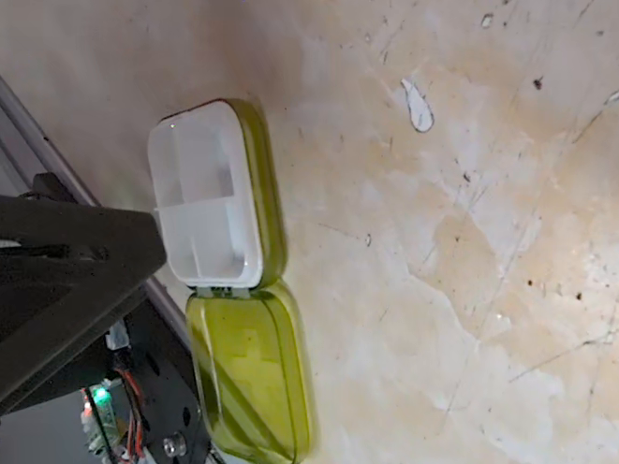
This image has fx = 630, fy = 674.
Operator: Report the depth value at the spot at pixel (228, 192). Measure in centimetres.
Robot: 25.3 centimetres
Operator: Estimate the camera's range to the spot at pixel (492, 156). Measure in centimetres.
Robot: 17.2 centimetres
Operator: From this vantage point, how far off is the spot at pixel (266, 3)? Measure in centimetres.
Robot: 23.9 centimetres
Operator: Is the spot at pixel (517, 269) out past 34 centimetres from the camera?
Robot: No
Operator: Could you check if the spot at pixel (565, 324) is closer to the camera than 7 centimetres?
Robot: No
